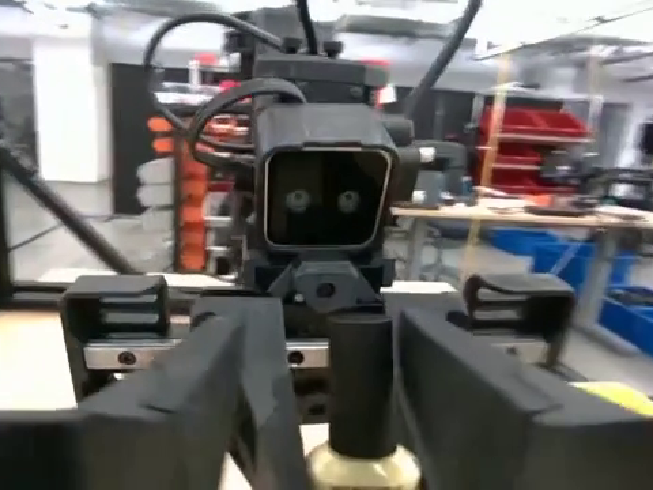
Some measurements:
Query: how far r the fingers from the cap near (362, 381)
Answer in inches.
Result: 0.7
